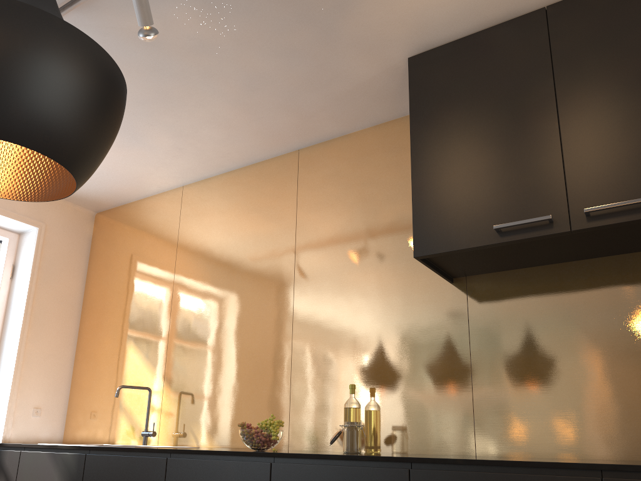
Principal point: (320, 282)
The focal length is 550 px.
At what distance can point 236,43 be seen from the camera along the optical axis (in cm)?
269

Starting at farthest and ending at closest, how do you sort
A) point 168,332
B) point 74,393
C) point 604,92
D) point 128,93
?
point 74,393, point 168,332, point 128,93, point 604,92

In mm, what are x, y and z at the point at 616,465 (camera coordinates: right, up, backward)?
(887, -547, -1657)

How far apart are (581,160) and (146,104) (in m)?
2.35

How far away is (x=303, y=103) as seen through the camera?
3160 millimetres

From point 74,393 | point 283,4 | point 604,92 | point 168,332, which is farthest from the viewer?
point 74,393

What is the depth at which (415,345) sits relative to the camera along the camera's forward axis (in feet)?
9.41

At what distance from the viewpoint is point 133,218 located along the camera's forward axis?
4465mm

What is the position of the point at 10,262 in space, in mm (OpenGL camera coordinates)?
(-2420, 152, -4328)

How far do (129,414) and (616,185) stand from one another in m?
3.33

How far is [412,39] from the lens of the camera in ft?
8.68

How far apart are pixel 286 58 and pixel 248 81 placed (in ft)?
0.94

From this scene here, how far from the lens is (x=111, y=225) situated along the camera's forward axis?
4.60m

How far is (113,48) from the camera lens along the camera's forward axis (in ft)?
9.01

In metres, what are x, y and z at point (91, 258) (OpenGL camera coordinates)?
(-1.92, 0.19, -4.64)

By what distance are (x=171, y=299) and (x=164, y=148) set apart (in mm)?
1051

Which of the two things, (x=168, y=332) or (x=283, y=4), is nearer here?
(x=283, y=4)

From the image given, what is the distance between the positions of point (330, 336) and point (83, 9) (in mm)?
2023

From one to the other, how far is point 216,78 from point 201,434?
2135 millimetres

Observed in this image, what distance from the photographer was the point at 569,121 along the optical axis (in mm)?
2232

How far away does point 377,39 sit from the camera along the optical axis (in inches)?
104

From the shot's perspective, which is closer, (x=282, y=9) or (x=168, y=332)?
(x=282, y=9)

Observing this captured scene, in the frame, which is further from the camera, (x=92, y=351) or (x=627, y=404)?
(x=92, y=351)
